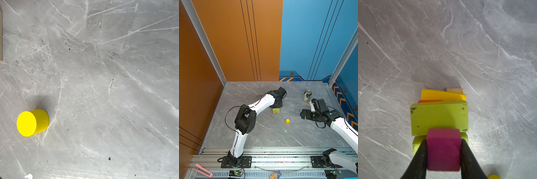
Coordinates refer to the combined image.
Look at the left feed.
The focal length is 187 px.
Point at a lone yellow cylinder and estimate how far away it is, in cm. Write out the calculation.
Location: (31, 123)
Opposite edges: (16, 125), (49, 120)
Span in the image = √((49 − 16)² + (125 − 120)²) = 33 px
Actual span ≈ 4.2 cm
Distance = focal length × actual span / span in the image = 187 × 4.2 / 33 = 23.8 cm
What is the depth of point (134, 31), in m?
0.23
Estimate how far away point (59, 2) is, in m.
0.27
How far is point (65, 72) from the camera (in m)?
0.26
